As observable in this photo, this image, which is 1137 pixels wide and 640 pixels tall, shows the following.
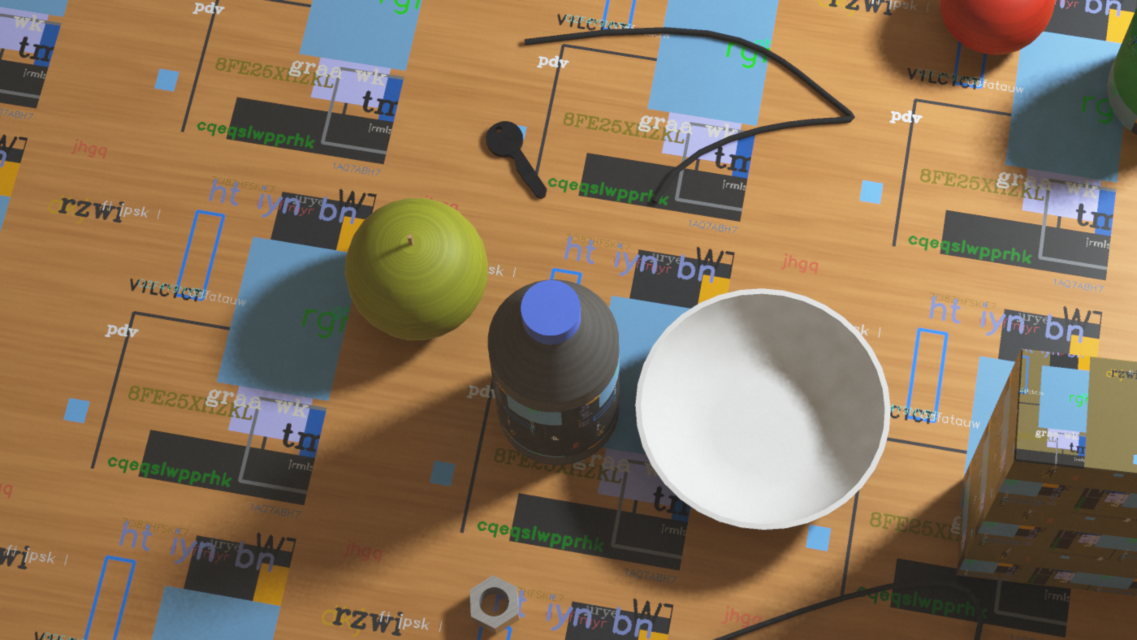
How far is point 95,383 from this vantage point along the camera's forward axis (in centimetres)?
135.6

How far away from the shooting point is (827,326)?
1327 millimetres

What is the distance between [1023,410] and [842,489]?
0.640 feet

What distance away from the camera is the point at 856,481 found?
129.2 centimetres

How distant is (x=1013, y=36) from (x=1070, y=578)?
0.317 metres

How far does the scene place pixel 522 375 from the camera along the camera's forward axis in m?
1.228

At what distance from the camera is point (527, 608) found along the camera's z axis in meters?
1.304

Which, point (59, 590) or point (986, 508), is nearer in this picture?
point (986, 508)

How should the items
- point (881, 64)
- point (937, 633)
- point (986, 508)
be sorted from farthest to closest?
point (881, 64), point (937, 633), point (986, 508)

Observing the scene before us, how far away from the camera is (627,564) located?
51.63 inches

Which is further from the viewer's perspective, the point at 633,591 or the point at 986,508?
the point at 633,591

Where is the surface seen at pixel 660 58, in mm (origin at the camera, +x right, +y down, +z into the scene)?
(55, -156, 1422)

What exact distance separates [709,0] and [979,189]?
0.199 m

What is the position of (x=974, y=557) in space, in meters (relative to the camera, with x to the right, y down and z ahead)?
(0.216, 0.126, 1.268)

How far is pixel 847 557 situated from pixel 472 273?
25.9 centimetres

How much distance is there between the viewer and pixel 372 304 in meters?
1.311

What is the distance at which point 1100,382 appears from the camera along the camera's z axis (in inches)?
44.27
